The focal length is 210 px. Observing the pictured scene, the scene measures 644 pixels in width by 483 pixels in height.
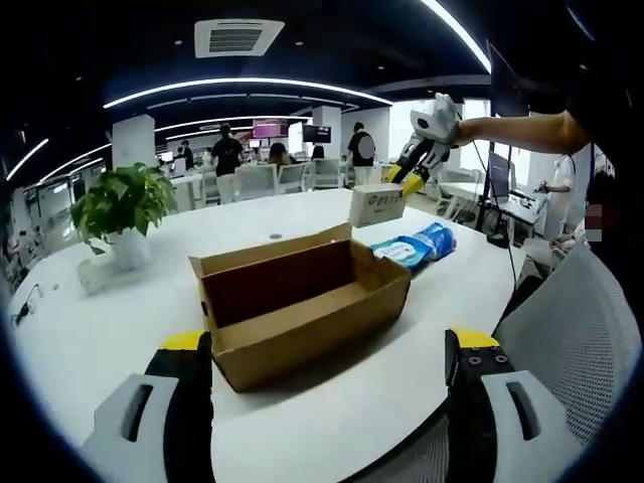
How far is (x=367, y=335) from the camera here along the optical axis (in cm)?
29.5

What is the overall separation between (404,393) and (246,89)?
5760 millimetres

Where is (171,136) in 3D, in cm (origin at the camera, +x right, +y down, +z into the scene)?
(-482.3, -312.7, 458.1)

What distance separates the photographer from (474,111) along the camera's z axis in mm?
3352

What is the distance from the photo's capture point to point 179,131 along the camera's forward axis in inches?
182.71

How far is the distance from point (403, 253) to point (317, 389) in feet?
1.161

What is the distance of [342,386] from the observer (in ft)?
0.718

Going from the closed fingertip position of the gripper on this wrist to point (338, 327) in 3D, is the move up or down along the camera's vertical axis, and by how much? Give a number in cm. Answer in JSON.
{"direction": "down", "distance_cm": 5.7}

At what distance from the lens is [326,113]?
5.980 m

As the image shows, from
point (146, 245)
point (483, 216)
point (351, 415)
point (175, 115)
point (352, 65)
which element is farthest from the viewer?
point (175, 115)

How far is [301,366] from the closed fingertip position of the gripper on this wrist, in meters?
0.161

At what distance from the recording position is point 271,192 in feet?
7.474

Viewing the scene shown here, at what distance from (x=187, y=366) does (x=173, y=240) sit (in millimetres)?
737

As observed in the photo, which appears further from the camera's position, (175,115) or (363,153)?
(175,115)

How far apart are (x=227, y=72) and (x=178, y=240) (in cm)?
426.8

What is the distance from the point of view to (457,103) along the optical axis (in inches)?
142.32

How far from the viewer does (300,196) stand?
45.94 inches

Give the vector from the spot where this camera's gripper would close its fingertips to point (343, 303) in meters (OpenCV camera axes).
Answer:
(0.027, 0.065, 0.244)

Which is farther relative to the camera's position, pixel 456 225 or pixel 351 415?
pixel 456 225

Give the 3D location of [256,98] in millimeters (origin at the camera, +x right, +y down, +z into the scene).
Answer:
(-2028, -3874, 4671)

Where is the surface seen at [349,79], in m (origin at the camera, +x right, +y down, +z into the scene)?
(0.477, -3.816, 4.060)

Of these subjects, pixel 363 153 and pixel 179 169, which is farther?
pixel 179 169

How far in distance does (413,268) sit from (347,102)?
6.692 m

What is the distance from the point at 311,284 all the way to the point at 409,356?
21.5cm

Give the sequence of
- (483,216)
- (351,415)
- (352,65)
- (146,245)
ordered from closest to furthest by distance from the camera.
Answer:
(351,415), (146,245), (483,216), (352,65)

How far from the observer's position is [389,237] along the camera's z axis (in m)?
0.651

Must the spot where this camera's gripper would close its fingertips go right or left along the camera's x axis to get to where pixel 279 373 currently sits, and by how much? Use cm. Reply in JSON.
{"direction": "left", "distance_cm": 5.9}
